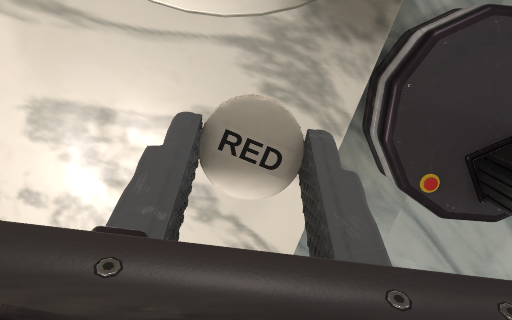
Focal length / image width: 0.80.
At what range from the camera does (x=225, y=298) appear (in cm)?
6.7

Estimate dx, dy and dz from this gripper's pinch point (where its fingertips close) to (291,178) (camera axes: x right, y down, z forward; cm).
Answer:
(1.6, 1.4, -0.3)

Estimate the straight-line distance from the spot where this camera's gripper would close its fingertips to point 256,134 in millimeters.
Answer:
9

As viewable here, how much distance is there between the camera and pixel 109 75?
32.4cm

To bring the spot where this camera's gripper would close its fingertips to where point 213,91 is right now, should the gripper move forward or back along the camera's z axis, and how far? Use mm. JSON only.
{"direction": "forward", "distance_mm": 165}

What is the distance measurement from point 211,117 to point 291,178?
0.039 meters

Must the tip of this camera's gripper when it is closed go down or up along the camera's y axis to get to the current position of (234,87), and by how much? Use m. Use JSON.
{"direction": "up", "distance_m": 0.051}

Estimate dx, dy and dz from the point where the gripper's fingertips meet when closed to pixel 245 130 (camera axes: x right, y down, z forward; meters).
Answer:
(-0.002, -0.004, -0.009)

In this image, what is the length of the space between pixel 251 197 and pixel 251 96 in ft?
0.130

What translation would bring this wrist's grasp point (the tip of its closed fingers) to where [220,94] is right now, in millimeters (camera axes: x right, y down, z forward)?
(-27, -46, 166)

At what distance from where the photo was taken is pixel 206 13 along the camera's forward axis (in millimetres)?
229

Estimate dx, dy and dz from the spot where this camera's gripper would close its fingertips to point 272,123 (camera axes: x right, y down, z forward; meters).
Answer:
(0.008, -0.007, -0.009)

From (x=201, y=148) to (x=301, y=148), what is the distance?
38 millimetres

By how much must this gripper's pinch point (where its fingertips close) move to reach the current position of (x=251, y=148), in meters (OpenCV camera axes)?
(0.000, 0.002, -0.007)

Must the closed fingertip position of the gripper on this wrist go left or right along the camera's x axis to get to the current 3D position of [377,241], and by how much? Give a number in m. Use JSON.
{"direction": "right", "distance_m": 0.033}

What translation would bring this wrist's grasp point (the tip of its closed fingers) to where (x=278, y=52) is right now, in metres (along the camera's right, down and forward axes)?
(0.019, -0.077, 0.158)

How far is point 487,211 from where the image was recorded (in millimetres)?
1015

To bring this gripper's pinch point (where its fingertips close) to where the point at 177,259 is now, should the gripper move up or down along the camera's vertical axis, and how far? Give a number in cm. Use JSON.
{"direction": "down", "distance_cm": 2.4}

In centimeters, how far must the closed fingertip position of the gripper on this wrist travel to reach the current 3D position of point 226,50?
17.6

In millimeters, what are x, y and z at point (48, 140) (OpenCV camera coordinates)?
(-170, -16, 337)
